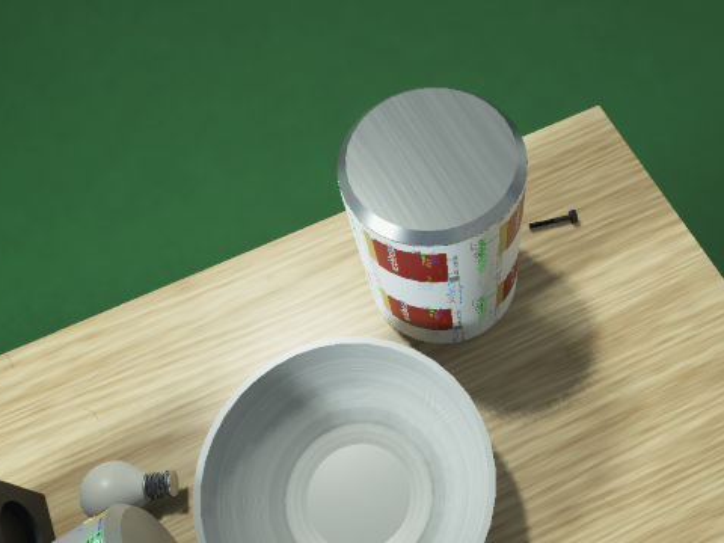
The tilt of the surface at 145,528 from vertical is 0 degrees.
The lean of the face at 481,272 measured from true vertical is 0 degrees.
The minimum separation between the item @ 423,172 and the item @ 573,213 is 0.016 metres.
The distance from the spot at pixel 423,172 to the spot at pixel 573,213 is 0.132 metres.
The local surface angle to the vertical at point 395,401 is 43 degrees.
